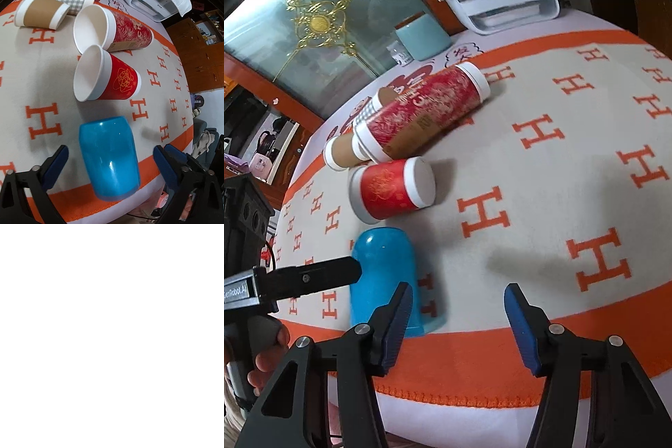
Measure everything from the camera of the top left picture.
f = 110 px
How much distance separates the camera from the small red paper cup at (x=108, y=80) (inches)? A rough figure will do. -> Around 4 in.
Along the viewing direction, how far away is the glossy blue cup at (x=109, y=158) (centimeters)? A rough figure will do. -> That's 10 cm.
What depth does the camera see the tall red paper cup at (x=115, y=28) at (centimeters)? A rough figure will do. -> Depth: 11 cm.
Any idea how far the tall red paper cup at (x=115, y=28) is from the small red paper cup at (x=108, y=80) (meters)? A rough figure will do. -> ~0.08 m
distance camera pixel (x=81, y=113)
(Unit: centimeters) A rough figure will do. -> 15 cm or so.
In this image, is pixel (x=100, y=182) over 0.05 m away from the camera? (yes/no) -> Yes.
